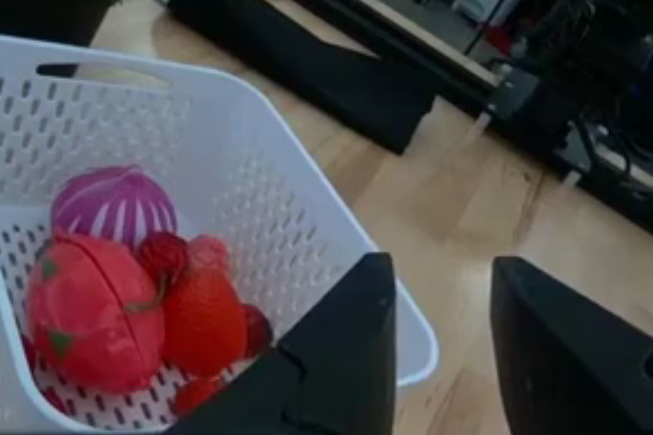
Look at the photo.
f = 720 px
[request] Tell me how wide the produce is.
[reply] roughly 5.0 centimetres
[request] Compute the depth of the produce in camera coordinates.
[reply] roughly 26.1 centimetres
